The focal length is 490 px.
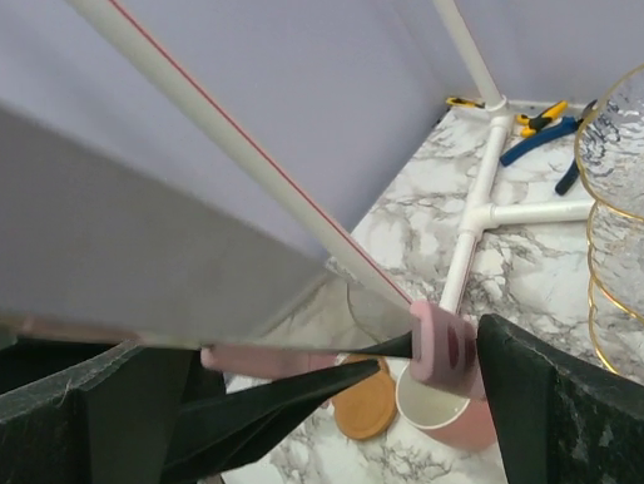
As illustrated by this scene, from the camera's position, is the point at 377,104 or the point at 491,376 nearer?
the point at 491,376

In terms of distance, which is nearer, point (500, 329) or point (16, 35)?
point (500, 329)

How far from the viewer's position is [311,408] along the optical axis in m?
0.197

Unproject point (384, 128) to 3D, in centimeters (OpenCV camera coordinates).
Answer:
(11.0, -20.0, 87.0)

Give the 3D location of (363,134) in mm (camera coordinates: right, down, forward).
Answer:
(73, -184, 853)

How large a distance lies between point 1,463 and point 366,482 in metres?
0.548

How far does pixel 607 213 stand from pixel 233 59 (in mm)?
531

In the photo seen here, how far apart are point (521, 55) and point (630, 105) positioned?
41.7 centimetres

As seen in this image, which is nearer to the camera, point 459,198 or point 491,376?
point 491,376

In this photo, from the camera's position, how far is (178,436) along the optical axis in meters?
0.161

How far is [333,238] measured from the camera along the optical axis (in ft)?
1.443

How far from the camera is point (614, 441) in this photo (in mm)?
67

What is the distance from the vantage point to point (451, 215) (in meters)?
0.717

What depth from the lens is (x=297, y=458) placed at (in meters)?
0.632

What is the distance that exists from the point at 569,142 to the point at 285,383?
2.055 ft

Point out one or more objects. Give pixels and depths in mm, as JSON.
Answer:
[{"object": "brown coaster", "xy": [366, 413], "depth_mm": 589}]

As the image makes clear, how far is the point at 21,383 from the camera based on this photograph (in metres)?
0.158

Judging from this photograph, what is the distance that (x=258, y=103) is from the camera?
74.5 centimetres
